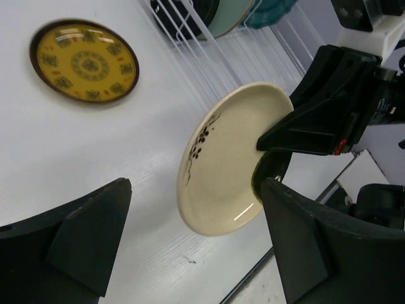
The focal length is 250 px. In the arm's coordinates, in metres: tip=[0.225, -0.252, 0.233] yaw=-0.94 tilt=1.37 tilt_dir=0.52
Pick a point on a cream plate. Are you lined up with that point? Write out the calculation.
Cream plate: pixel (224, 158)
Where the gripper would land, going straight down: (125, 232)
Gap right in the picture: about 0.051 m
Gap up in the picture: about 0.047 m
Picture right, in the arm's axes = (cos(yaw), sin(yaw)) = (cos(-0.94), sin(-0.94)) = (0.590, -0.808)
Picture up, in the arm's axes = (-sin(yaw), cos(yaw)) = (0.808, 0.590)
Move = gap right * picture right + gap up * picture up = 0.051 * (0.590, -0.808) + 0.047 * (0.808, 0.590) = (0.068, -0.013) m
Goal = tip + move = (0.225, -0.252) + (0.068, -0.013) = (0.293, -0.265) m
Length of the move = sqrt(0.068^2 + (-0.013)^2) = 0.069 m
Lined up (within 0.02 m)? 0.069 >= 0.02, so no
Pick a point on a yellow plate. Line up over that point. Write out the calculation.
Yellow plate: pixel (84, 61)
Where the gripper would land, going straight down: (125, 232)
Gap right in the picture: about -0.097 m
Gap up in the picture: about 0.245 m
Picture right, in the arm's axes = (cos(yaw), sin(yaw)) = (cos(-0.94), sin(-0.94)) = (0.590, -0.808)
Picture up, in the arm's axes = (-sin(yaw), cos(yaw)) = (0.808, 0.590)
Move = gap right * picture right + gap up * picture up = -0.097 * (0.590, -0.808) + 0.245 * (0.808, 0.590) = (0.141, 0.223) m
Goal = tip + move = (0.225, -0.252) + (0.141, 0.223) = (0.366, -0.029) m
Length of the move = sqrt(0.141^2 + 0.223^2) = 0.264 m
Already lined up (within 0.02 m)? 0.264 >= 0.02, so no
